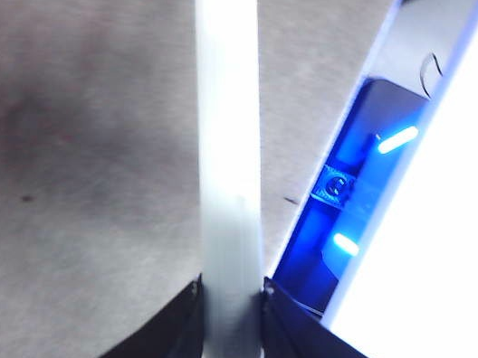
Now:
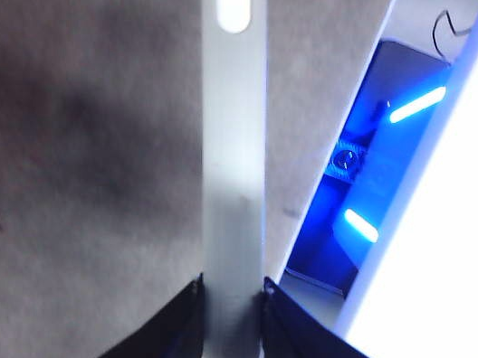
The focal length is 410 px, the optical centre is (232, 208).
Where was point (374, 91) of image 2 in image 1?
[365, 124]
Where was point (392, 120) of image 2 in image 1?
[381, 151]
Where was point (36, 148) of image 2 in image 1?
[66, 129]
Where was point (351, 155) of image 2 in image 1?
[342, 181]
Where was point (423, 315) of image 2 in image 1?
[405, 299]
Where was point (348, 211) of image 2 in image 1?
[336, 234]
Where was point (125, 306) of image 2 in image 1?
[134, 278]
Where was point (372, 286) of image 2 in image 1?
[360, 269]
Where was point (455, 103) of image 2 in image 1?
[436, 111]
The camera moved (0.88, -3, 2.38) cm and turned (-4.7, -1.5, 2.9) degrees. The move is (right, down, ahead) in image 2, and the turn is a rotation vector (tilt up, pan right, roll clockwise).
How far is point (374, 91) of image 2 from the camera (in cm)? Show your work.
In image 1: (365, 124)
Lens distortion: small
Corrected for the turn = (365, 124) rotated by (4.7, 1.5, -2.9) degrees = (375, 80)
Shift in y = 80 - 91 = -11 px
Pixels from centre = 80 - 208 = -128 px
Depth = (focal length * move down - pixels from centre * move ahead) / shift = (410 * (-3) - (-128) * 2.38) / (-11) = (-1230 - (-304.64)) / (-11) = -925.36 / (-11) = 84.1 cm
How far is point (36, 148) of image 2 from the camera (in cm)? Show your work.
In image 1: (66, 129)
Lens distortion: small
Corrected for the turn = (66, 129) rotated by (4.7, 1.5, -2.9) degrees = (71, 103)
Shift in y = 103 - 148 = -45 px
Pixels from centre = 103 - 208 = -105 px
Depth = (focal length * move down - pixels from centre * move ahead) / shift = (410 * (-3) - (-105) * 2.38) / (-45) = (-1230 - (-249.9)) / (-45) = -980.1 / (-45) = 21.8 cm
